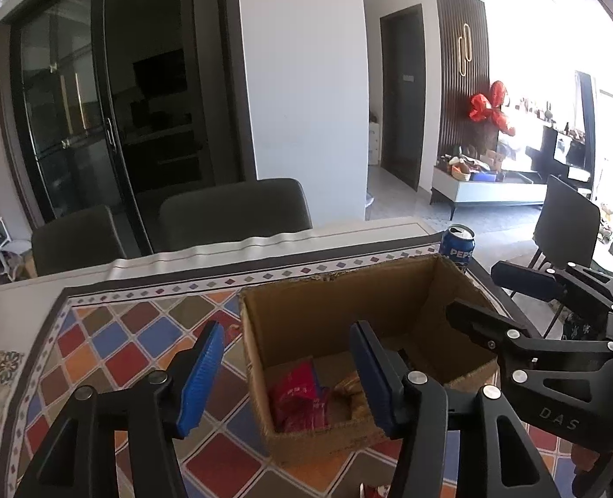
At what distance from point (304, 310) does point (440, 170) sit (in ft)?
7.845

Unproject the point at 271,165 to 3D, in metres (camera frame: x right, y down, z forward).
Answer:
(-0.170, -0.414, 1.279)

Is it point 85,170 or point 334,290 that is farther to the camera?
point 85,170

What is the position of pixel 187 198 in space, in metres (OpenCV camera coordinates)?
(-0.286, -0.124, 0.597)

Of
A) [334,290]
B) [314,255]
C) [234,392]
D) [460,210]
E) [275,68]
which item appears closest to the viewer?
[334,290]

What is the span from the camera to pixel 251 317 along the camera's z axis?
10.41 inches

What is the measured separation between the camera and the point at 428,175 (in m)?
2.456

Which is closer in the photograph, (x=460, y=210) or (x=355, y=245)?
(x=355, y=245)

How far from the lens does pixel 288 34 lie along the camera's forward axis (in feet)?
3.077

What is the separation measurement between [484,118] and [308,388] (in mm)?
2756

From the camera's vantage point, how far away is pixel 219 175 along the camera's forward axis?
146.3 cm

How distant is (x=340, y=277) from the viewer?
0.266 metres

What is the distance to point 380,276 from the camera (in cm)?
27.8

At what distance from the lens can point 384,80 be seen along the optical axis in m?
2.792

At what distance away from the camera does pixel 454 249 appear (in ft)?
1.333

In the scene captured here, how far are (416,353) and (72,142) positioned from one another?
1.796m

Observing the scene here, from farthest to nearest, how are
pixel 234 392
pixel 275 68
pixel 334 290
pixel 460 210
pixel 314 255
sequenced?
pixel 460 210, pixel 275 68, pixel 314 255, pixel 234 392, pixel 334 290

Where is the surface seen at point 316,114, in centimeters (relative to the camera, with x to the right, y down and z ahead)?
(5.6, -65.2, 118.8)

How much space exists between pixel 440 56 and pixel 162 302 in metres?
2.659

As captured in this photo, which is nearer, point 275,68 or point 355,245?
point 355,245

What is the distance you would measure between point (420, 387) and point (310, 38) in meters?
1.360

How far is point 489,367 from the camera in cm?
16.8

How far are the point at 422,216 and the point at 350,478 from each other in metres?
2.347
